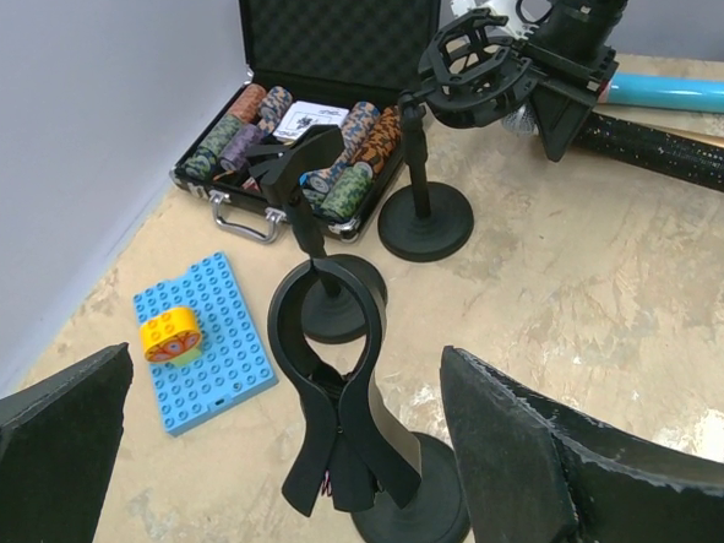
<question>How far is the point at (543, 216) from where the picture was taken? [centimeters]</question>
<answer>61 cm.</answer>
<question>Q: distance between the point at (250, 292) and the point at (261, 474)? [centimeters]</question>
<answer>approx 21 cm</answer>
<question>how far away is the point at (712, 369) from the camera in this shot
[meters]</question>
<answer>0.49 m or so.</answer>
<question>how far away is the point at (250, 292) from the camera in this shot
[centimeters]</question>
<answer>It's 63 cm away.</answer>
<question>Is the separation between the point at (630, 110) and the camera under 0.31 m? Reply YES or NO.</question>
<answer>NO.</answer>
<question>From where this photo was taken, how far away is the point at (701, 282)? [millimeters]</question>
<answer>It's 533 mm away.</answer>
